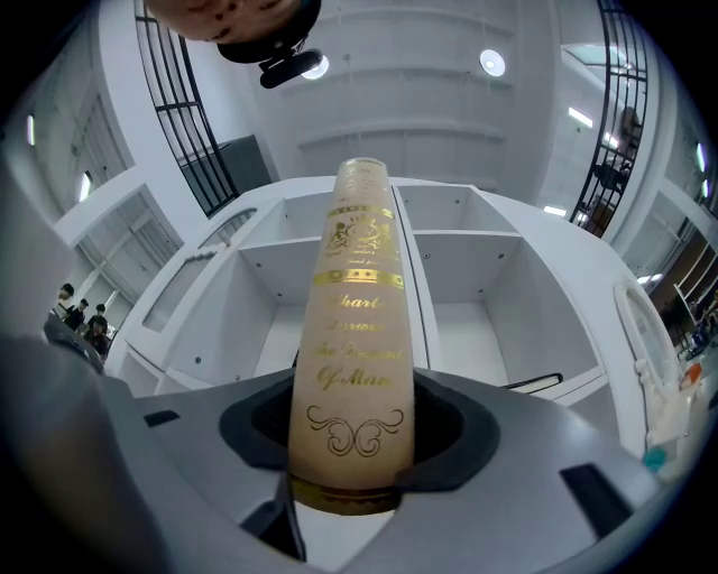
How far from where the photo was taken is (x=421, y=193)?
1.703 feet

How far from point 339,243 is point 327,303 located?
34 millimetres

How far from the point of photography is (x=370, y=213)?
0.098m

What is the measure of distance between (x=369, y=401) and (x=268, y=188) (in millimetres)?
2711

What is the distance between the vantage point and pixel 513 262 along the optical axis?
0.314 meters

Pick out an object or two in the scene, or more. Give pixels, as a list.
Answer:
- vertical divider [406, 265]

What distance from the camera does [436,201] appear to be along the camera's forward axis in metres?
0.530

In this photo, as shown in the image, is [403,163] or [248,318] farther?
[403,163]

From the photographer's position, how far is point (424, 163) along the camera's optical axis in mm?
3545

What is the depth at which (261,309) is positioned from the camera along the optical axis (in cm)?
46.3

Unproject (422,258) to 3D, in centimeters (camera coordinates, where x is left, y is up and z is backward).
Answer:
(-14.2, 5.7, -35.6)

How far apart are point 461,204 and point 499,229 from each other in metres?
0.223

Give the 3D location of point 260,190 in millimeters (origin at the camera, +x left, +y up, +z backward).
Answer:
(1431, 1397, -2111)

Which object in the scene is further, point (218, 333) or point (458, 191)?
point (458, 191)

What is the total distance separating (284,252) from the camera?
1.240 ft

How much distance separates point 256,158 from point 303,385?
437.3cm

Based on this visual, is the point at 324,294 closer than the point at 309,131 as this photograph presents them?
Yes

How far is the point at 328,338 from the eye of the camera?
0.205 feet
